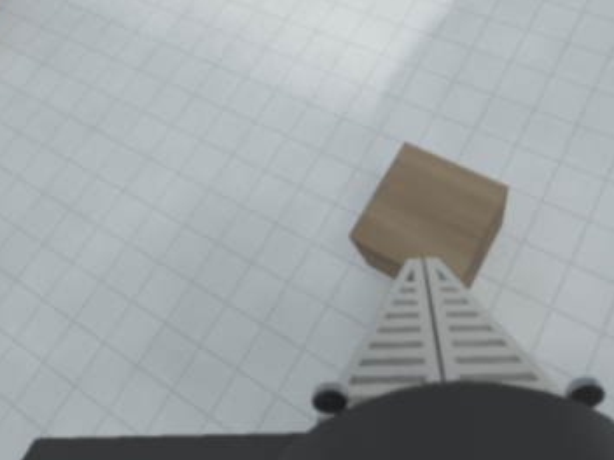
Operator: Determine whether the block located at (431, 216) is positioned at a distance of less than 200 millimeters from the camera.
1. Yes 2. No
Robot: 1
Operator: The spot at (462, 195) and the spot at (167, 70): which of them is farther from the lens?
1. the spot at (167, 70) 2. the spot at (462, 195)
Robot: 1
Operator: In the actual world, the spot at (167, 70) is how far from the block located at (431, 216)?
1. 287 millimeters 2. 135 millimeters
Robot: 2
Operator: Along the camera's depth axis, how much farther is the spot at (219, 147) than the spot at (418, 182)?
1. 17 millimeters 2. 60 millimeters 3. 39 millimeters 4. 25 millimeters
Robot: 2
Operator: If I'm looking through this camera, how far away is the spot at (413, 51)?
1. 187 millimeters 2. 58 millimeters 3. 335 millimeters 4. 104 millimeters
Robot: 1
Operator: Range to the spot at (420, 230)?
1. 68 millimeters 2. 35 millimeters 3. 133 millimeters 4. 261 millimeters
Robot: 3
